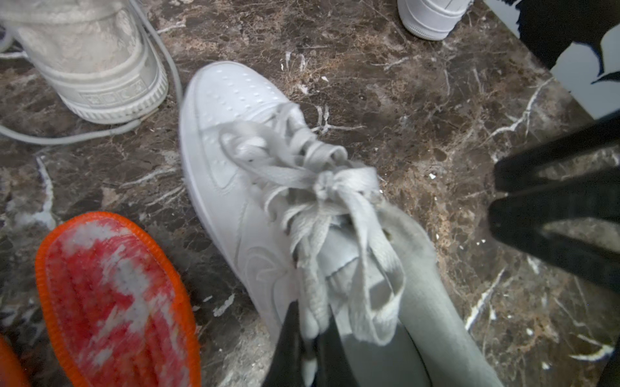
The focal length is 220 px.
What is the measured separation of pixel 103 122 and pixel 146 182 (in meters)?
0.059

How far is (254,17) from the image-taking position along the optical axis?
0.258m

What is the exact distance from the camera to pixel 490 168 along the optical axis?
258 mm

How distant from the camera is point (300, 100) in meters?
0.235

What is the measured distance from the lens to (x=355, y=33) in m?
0.284

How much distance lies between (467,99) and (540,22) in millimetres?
278

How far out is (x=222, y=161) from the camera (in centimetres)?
14.2

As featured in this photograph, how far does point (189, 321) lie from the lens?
142 millimetres

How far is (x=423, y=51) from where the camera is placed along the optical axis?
0.988 feet

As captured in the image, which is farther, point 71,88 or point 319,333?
point 71,88

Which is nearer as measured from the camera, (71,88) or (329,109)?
(71,88)

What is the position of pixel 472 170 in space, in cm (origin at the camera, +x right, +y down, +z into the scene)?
(19.5, -1.9, 25.2)

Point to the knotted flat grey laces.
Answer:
(335,187)

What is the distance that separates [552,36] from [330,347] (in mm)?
604

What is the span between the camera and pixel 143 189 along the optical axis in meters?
0.177

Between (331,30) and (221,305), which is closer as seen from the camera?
(221,305)

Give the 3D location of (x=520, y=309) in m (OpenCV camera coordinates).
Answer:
(0.208, 0.110, 0.209)

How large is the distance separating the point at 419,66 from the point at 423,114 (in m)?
0.074
